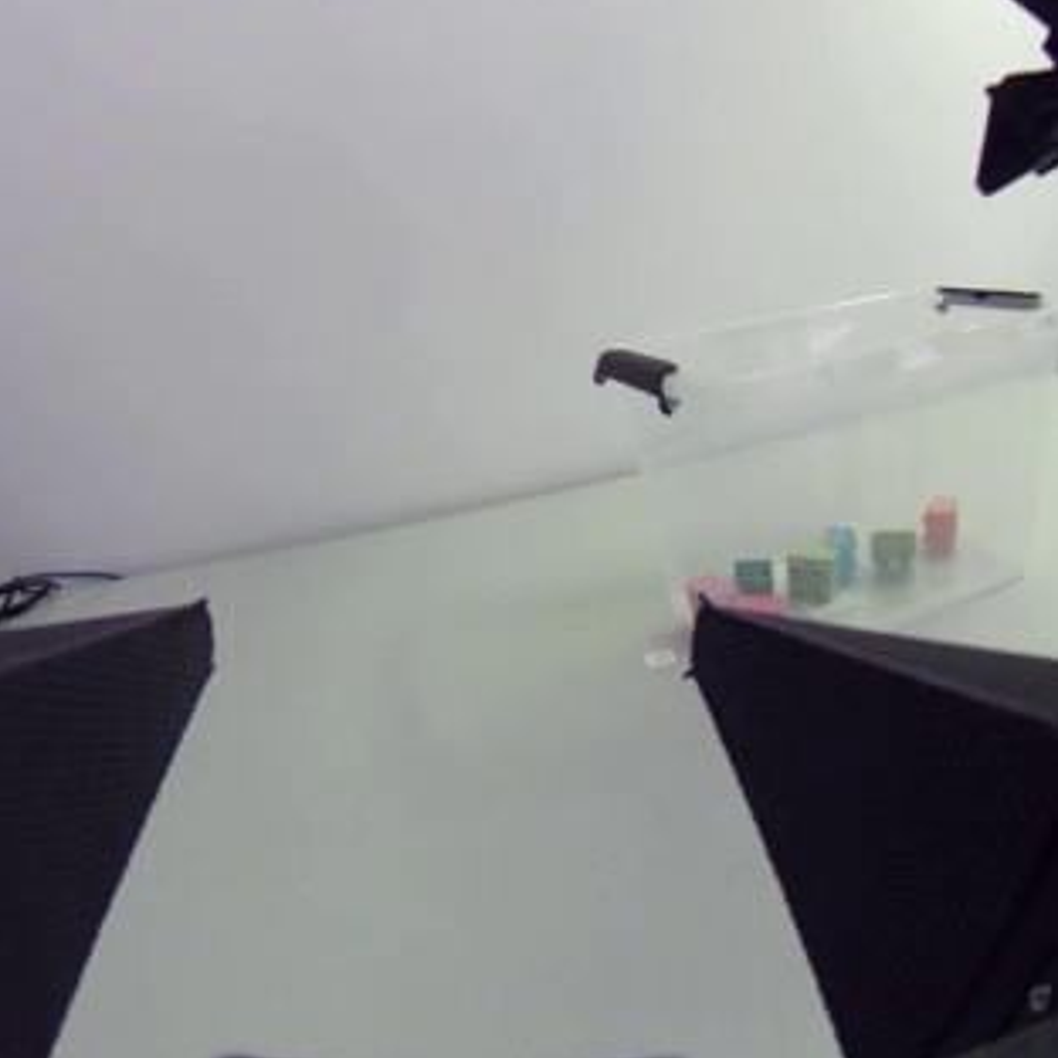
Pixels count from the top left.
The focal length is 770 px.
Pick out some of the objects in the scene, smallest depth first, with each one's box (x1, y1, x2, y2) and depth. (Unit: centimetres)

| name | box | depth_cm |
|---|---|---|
| small colored cube | [922, 495, 956, 556] | 38.1 |
| small colored cube | [871, 529, 919, 576] | 38.6 |
| small colored cube | [787, 546, 838, 607] | 38.7 |

